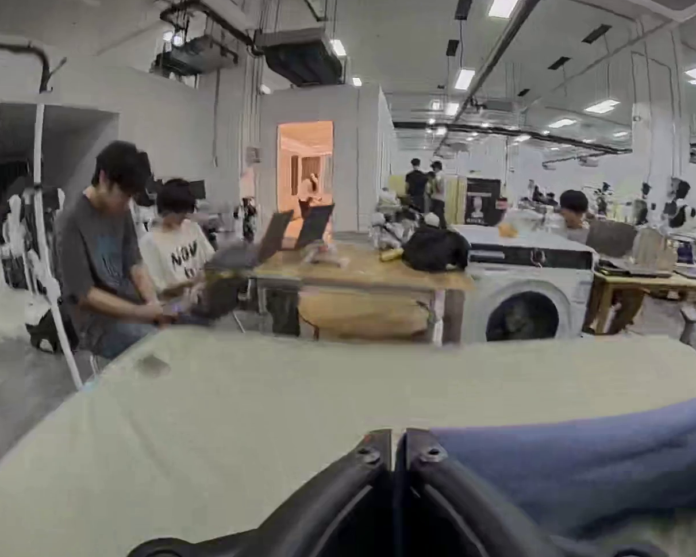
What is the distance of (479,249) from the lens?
121.8 centimetres

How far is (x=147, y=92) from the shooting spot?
12.982 ft

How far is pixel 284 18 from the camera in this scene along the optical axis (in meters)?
4.977

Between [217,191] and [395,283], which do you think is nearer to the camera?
[395,283]

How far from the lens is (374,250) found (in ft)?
4.866

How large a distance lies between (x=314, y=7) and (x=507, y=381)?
7208 millimetres

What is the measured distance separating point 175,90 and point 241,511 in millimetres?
6112

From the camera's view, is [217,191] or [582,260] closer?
[582,260]

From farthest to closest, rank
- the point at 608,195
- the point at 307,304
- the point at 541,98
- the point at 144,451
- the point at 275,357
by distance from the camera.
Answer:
the point at 541,98 → the point at 608,195 → the point at 307,304 → the point at 275,357 → the point at 144,451

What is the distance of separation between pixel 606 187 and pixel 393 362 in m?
6.473

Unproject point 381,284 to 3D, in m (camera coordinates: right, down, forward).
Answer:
(0.113, 0.021, 1.092)

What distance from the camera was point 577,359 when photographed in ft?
2.675

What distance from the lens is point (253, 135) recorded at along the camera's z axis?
5684 mm

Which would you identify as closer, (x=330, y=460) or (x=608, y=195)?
(x=330, y=460)

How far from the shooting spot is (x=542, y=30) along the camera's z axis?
482.9cm

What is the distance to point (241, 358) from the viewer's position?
0.897 meters

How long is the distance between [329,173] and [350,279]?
17.415 feet

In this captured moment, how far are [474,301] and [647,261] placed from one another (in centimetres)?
94.8

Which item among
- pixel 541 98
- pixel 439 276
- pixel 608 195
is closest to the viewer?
pixel 439 276

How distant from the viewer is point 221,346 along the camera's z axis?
96.7 centimetres

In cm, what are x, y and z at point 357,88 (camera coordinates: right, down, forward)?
(8.0, -357.8, 553.9)

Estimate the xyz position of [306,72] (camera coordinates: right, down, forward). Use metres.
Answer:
(-0.821, -3.541, 4.939)

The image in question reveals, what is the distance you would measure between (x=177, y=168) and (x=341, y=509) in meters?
5.816
